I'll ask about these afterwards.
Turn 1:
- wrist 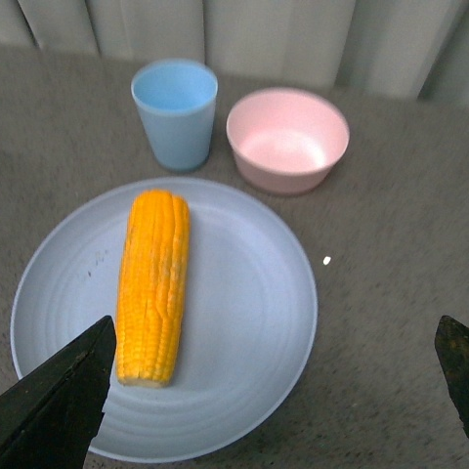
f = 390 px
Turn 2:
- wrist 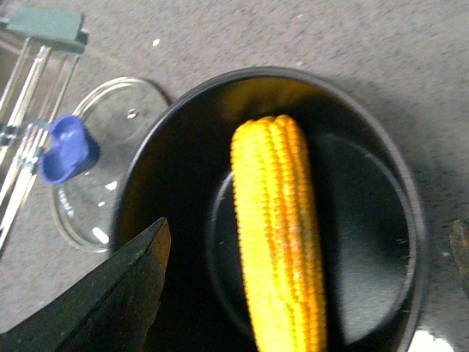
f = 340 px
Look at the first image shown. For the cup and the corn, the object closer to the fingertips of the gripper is the corn.
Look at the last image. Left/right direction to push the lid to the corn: right.
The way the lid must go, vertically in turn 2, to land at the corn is down.
